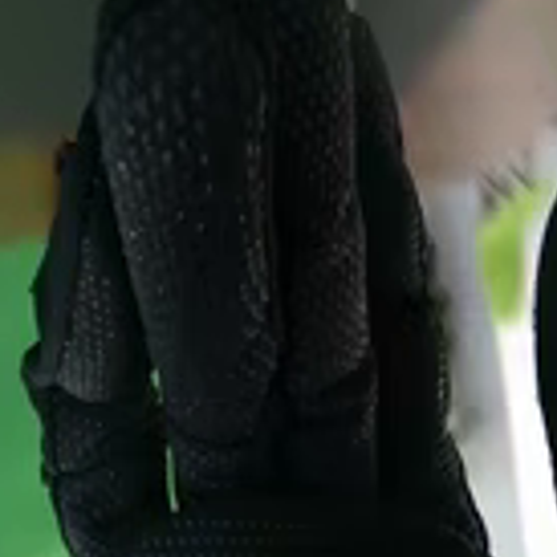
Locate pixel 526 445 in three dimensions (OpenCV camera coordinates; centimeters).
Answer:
(139.7, 52.8, 258.0)

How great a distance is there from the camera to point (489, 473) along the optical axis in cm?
271.7

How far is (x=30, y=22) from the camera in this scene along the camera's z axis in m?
0.203

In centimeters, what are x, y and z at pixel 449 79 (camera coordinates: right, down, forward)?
(12.4, -8.1, 33.2)

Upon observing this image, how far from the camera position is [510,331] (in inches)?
105.40

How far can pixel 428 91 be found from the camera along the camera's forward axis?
13.29 inches

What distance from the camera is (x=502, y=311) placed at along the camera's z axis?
8.903 feet

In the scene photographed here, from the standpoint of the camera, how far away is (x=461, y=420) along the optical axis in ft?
9.332

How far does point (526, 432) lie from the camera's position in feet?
8.478

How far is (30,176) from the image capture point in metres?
0.296

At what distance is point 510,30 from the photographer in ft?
0.993
